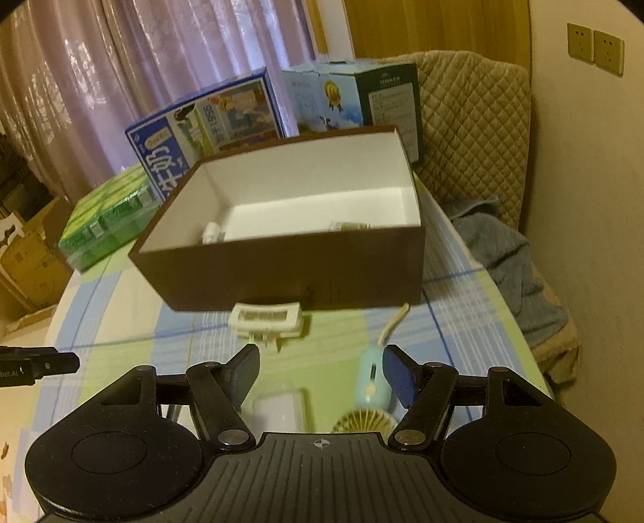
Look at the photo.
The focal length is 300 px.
distance from camera to the spot at (270,221) (metres)? Digits only.

0.465

Could you estimate how far the spot at (563,337) is from the camera (metres)? Digits only.

0.501

I want to know how far the spot at (171,87) is from the camera. Use metres. Digits only.

1.037

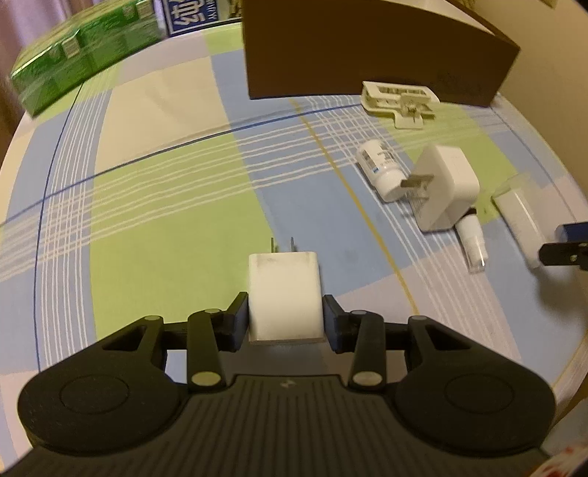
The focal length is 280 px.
distance from camera to the spot at (478,191) (metres)? Digits only.

0.143

Could you estimate how far the spot at (293,214) is from the camera (metres)? Digits only.

0.187

I want to know how far the spot at (91,330) is from the camera. Use metres. Digits only.

0.141

